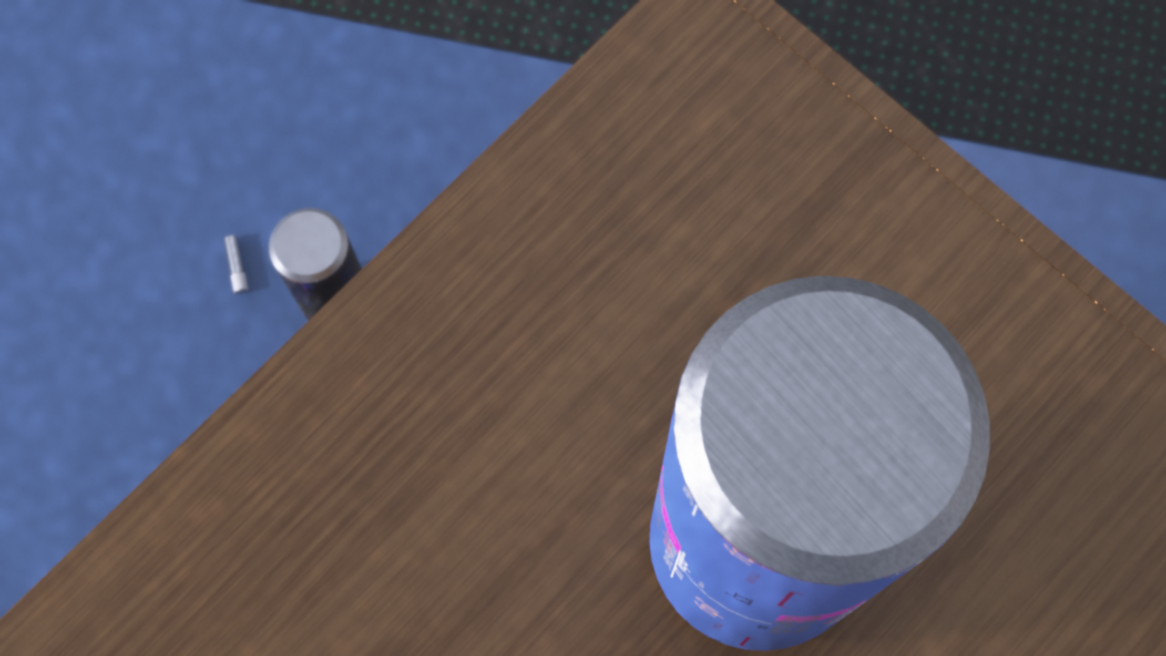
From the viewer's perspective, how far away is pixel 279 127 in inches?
49.26

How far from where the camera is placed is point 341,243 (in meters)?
1.083

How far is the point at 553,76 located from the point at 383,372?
2.880 feet

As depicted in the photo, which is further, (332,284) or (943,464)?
(332,284)

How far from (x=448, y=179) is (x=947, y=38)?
4.149 feet

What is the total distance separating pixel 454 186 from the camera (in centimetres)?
42.3

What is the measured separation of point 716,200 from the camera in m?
0.421

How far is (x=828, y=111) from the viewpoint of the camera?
1.404ft

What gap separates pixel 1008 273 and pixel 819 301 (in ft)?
0.519

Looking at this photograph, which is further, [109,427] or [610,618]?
[109,427]

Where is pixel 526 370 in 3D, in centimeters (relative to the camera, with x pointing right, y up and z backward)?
(-1.4, -1.1, -40.9)

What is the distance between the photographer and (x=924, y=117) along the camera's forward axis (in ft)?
7.430

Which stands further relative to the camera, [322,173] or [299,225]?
[322,173]

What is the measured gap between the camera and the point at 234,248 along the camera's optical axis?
1.213 metres

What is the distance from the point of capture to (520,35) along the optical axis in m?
2.304

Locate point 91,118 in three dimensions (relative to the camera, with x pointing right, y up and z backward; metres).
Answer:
(-0.382, 0.162, -1.254)

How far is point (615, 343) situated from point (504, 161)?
58 millimetres
